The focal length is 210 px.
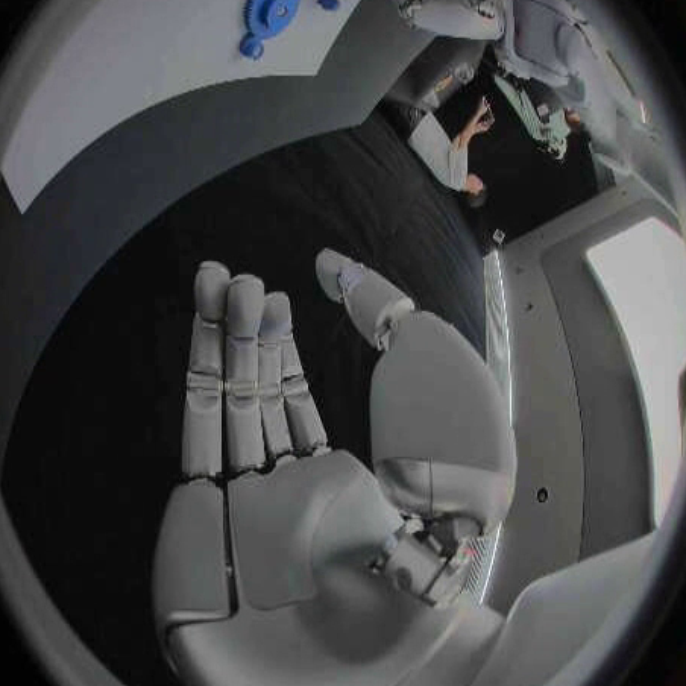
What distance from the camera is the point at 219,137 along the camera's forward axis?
193 millimetres

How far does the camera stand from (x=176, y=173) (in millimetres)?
175

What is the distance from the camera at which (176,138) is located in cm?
13.5

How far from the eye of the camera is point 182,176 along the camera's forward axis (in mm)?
188

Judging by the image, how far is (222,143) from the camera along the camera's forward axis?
0.207 m

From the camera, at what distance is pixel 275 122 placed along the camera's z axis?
266 mm

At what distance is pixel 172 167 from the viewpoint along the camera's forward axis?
0.525ft
